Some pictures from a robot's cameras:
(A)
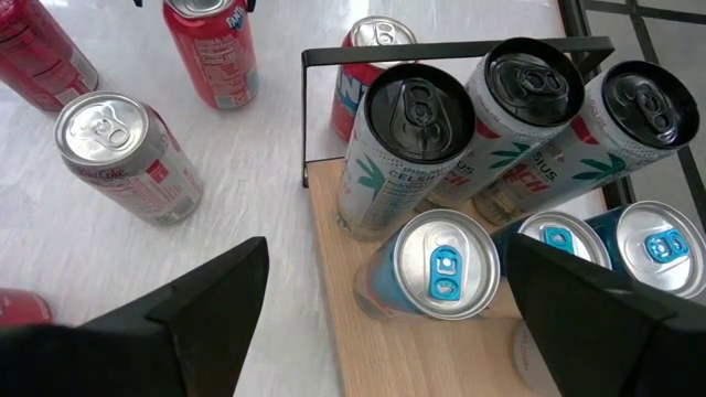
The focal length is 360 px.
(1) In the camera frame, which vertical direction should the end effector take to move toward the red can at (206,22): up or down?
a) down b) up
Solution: b
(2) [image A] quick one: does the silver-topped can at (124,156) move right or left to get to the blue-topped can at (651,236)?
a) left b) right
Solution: b
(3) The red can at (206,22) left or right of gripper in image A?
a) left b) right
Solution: a
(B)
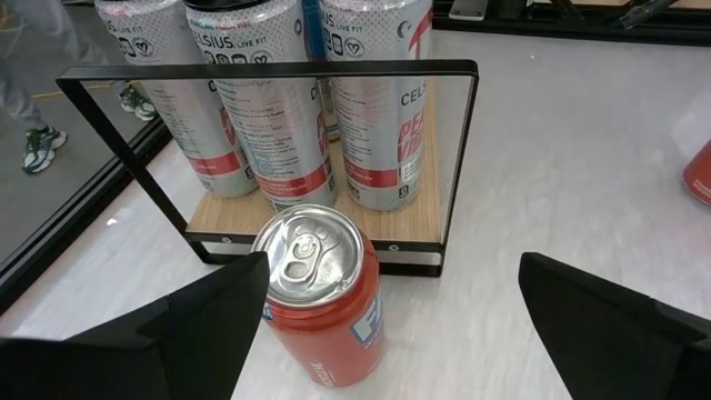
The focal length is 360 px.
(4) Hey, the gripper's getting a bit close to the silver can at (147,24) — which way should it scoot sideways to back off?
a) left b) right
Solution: b
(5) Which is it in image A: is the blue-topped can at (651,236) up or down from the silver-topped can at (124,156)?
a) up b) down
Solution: b
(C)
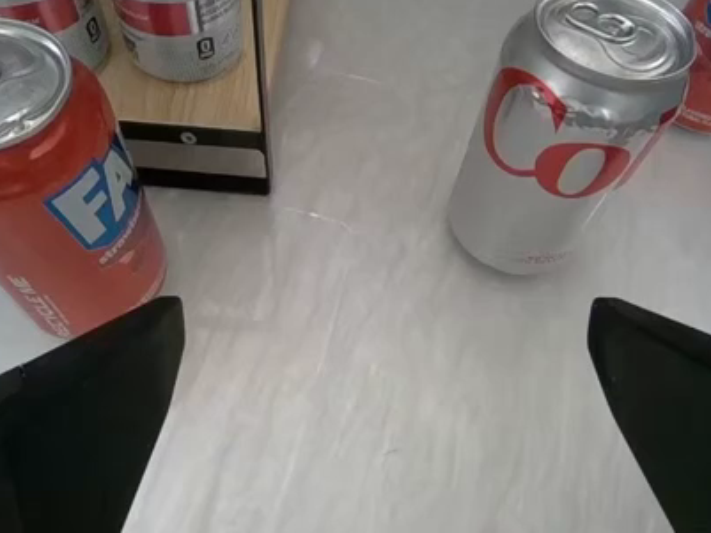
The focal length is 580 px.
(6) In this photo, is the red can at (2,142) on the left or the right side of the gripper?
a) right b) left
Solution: b
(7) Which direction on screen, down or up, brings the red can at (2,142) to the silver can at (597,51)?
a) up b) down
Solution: a
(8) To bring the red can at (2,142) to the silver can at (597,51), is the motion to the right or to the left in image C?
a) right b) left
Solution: a
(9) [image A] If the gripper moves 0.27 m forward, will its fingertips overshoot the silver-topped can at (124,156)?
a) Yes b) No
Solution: a
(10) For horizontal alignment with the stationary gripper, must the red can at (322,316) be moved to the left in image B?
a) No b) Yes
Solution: a
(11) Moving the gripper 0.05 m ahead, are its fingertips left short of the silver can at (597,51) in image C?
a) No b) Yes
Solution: b
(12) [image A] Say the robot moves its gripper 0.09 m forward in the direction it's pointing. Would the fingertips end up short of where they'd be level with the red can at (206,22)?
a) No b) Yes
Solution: b
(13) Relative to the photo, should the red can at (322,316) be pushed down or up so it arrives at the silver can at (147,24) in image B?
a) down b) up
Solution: b
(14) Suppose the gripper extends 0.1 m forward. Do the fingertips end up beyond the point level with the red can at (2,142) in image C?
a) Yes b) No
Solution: a
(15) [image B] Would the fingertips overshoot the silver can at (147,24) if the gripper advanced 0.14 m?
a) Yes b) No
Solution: a
